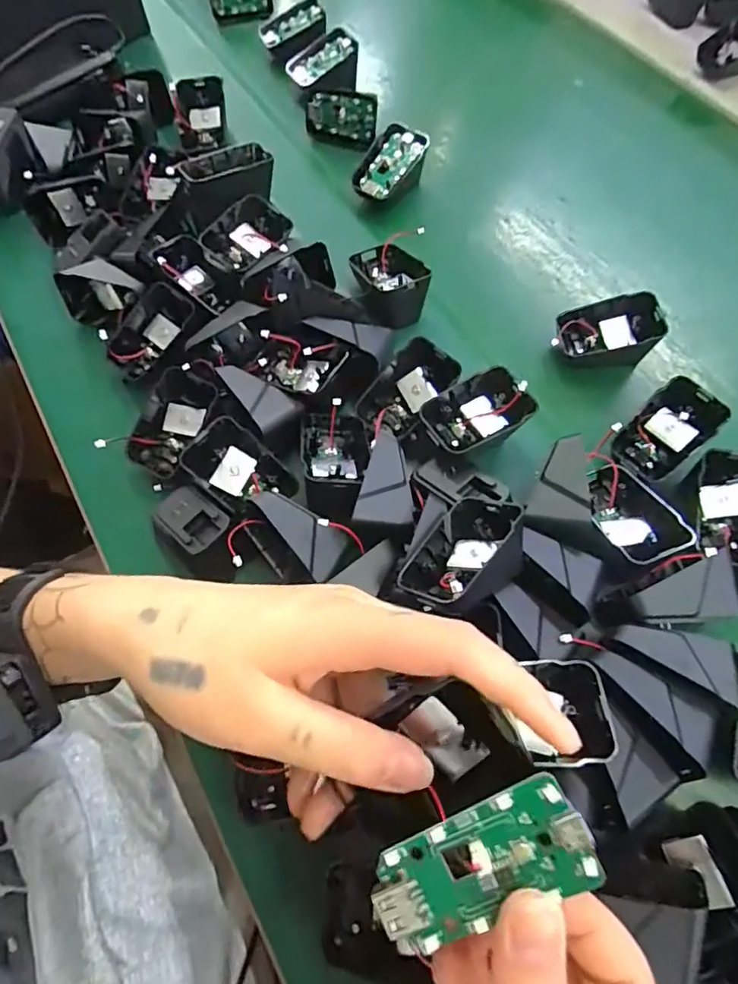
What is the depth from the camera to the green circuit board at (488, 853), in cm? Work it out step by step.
Edges: (374, 921), (582, 818)
True size across the line of sight ≈ 6.7 cm
Size in pixels = √((582 - 374)² + (921 - 818)²) = 232 px
Focal length ≈ 540 px
Distance = focal length × true size / size in pixels = 540 × 6.7 / 232 = 15.6 cm
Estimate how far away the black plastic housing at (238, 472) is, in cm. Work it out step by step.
Edges: (208, 424), (292, 496)
True size across the line of sight ≈ 7.0 cm
Size in pixels = √((292 - 208)² + (496 - 424)²) = 111 px
Distance = focal length × true size / size in pixels = 540 × 7.0 / 111 = 34.1 cm
